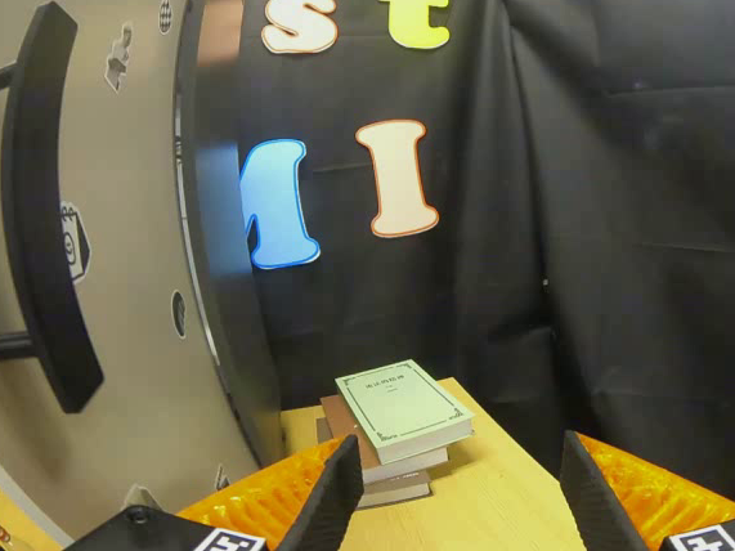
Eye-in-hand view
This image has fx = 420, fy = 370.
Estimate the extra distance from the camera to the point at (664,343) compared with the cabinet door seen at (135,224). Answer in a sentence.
Depth-wise, the point at (664,343) exceeds the cabinet door seen at (135,224) by 0.411 m.
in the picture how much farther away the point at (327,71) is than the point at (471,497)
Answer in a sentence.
With the point at (471,497) set to zero depth, the point at (327,71) sits at 0.324 m.
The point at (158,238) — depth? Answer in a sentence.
Along the camera's viewing axis, the point at (158,238) is 0.316 m out.
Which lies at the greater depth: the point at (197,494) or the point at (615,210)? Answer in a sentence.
Of the point at (197,494) and the point at (615,210), the more distant from the viewpoint is the point at (615,210).
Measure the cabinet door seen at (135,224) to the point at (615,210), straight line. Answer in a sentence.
The real-world distance between the cabinet door seen at (135,224) and the point at (615,210) is approximately 0.844 m.
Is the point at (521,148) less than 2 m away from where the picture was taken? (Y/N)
Y.
